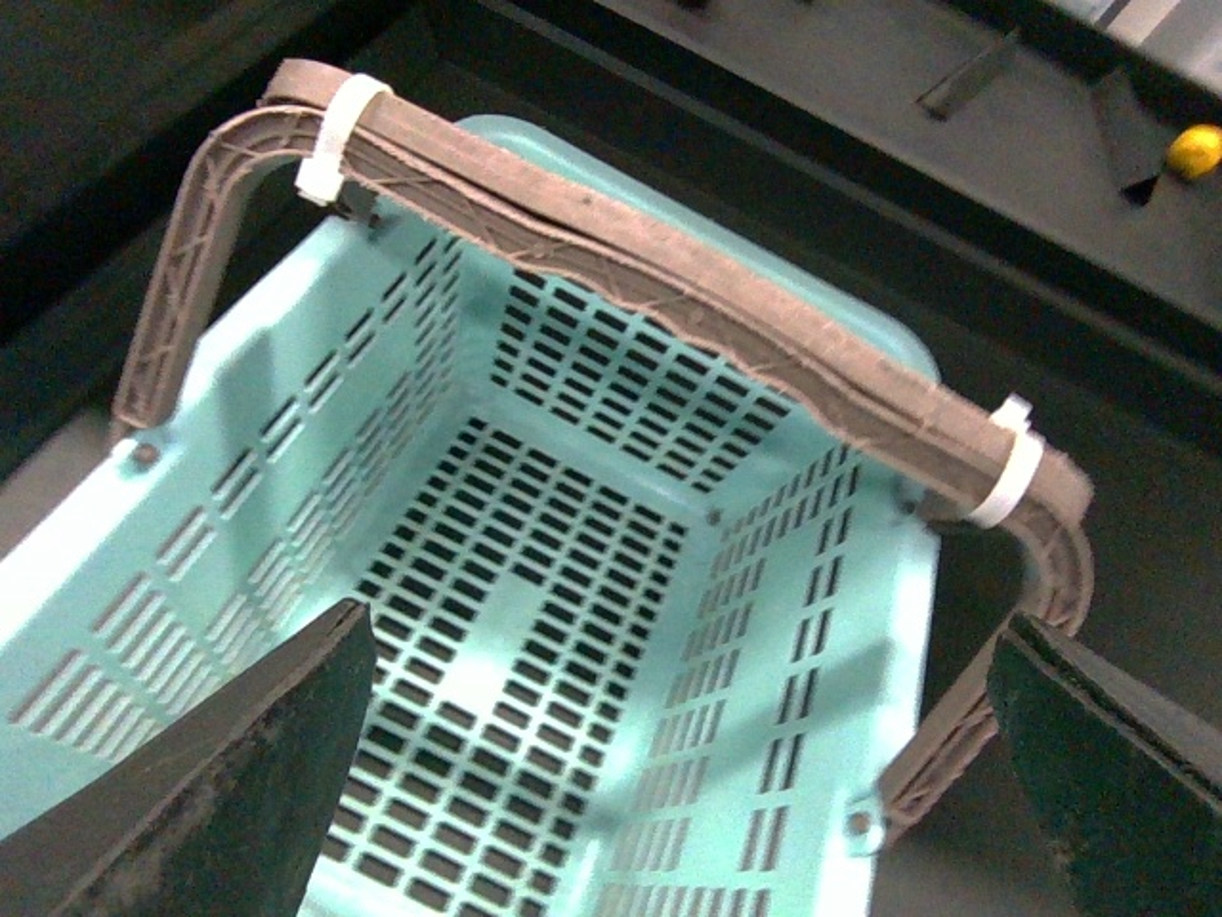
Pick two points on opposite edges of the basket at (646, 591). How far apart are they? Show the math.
Actual size: about 27.4 cm
Edge pixels: (86, 480), (917, 697)
Size in the image = sqrt((917 - 86)^2 + (697 - 480)^2) = 859 px
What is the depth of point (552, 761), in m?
0.42
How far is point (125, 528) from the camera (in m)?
0.23
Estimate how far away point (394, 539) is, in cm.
44.5
